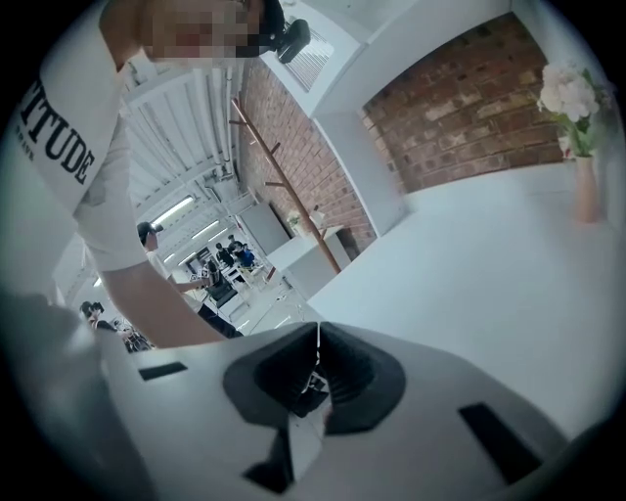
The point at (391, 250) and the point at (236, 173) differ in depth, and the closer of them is the point at (391, 250).
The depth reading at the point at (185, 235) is 3.67m.
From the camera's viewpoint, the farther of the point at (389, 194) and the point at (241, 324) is the point at (241, 324).
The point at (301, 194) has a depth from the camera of 1.45m.
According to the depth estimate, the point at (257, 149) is 1.55m from the camera.
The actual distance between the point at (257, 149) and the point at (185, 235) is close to 4.08m.
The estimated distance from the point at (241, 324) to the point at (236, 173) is 3.27m.
